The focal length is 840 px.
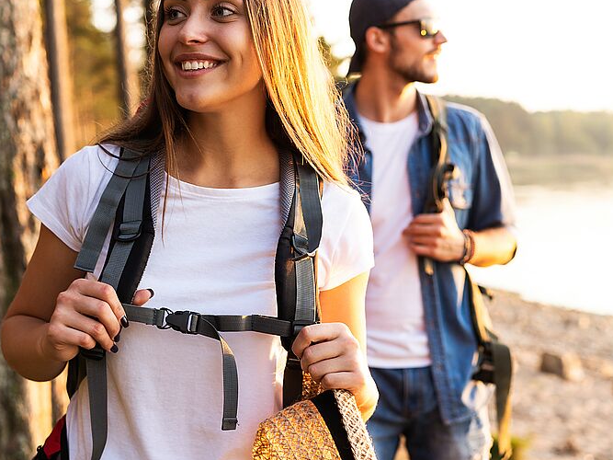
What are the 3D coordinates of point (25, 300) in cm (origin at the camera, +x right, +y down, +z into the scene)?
(-67, 17, 198)

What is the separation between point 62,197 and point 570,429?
25.8 ft

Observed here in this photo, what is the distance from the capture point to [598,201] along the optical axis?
2871 centimetres

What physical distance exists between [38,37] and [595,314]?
605 inches

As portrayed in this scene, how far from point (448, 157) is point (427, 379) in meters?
0.84

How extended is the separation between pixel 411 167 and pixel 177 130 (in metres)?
1.34

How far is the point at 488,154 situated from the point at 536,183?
32.4 meters

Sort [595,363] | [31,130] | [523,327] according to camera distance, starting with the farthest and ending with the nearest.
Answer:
[523,327] > [595,363] > [31,130]

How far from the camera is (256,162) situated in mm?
2014

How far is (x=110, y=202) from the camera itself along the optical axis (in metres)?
1.82

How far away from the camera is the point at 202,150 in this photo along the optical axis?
202 centimetres

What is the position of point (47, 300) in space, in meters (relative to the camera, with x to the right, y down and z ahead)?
(-0.61, 0.17, 1.97)

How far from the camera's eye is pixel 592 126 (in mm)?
36707

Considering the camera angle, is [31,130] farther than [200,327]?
Yes

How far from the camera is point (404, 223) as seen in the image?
10.4 feet

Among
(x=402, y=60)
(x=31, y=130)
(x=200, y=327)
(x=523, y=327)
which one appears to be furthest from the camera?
(x=523, y=327)

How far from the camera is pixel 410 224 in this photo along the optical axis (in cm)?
311

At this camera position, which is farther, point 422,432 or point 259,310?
point 422,432

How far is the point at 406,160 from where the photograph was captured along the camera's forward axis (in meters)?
3.23

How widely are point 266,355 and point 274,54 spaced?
68cm

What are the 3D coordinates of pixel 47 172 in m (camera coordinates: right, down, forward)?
(-1.29, -0.28, 4.18)

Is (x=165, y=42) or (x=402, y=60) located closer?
(x=165, y=42)

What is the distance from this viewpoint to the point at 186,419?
72.0 inches
